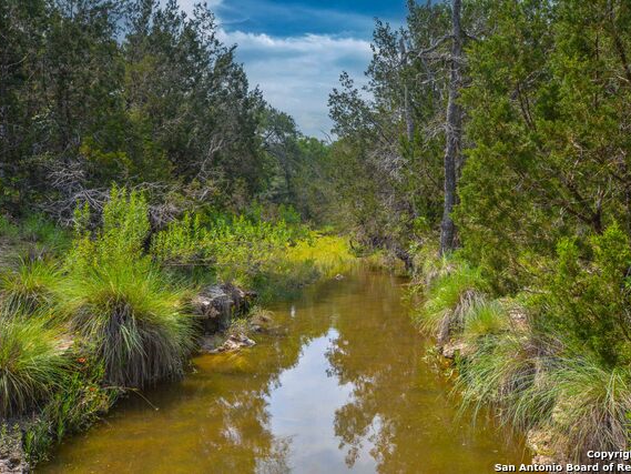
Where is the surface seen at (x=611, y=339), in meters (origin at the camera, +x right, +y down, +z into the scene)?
(2.42, 0.83, 4.10)

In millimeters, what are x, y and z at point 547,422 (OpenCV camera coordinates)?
(2448, 1956, 5300)

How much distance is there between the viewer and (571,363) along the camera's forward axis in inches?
214

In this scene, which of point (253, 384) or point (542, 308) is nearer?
point (542, 308)

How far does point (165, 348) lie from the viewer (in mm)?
7362

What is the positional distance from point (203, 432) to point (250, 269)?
22.7 ft

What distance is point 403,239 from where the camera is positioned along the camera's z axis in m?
17.3

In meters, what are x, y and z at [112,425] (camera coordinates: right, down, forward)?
(-2.46, 2.28, 6.13)

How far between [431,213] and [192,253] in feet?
22.4

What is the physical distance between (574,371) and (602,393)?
0.45m

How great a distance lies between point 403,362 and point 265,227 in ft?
22.8

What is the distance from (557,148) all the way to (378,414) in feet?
13.3

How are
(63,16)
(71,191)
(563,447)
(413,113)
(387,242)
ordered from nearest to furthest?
(563,447), (71,191), (63,16), (413,113), (387,242)

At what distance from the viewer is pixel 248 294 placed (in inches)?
494

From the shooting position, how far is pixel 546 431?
17.4 feet

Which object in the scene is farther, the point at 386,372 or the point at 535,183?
the point at 386,372

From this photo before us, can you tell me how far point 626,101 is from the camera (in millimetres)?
5020

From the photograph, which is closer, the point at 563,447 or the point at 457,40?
the point at 563,447

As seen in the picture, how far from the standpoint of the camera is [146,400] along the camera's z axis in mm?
6910

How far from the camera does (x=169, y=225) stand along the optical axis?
10891 mm

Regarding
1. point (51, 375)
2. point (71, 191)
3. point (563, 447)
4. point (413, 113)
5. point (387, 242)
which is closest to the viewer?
point (563, 447)

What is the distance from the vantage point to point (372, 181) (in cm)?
2166

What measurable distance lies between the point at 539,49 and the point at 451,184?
552 centimetres
